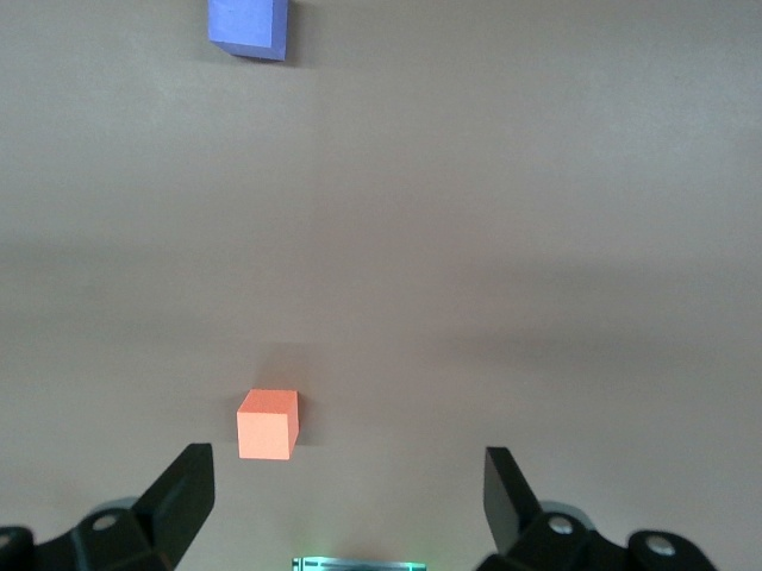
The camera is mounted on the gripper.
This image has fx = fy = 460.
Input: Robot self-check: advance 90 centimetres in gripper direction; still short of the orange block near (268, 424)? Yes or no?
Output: No
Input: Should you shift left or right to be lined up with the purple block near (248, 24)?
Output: left
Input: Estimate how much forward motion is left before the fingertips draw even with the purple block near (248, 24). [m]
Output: 0.295
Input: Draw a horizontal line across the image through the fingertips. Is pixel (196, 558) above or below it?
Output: Below
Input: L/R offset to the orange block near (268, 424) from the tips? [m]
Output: left 0.122
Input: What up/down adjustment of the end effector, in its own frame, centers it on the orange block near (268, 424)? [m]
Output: down 0.144
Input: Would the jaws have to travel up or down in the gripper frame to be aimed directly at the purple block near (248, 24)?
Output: up
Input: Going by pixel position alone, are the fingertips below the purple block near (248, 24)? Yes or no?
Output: Yes
